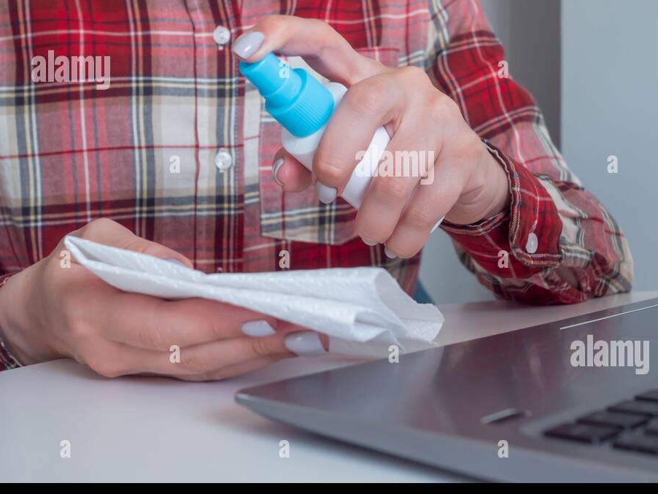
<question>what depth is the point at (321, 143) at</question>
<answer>51.9 cm or so.</answer>
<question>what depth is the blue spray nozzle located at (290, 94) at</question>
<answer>50.9 cm or so.</answer>
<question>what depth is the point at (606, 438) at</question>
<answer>39.8 cm or so.</answer>
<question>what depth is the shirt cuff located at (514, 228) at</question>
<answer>68.0 cm or so.</answer>
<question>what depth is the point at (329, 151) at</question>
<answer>51.6 cm or so.</answer>
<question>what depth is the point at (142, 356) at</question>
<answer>52.2 cm or so.</answer>
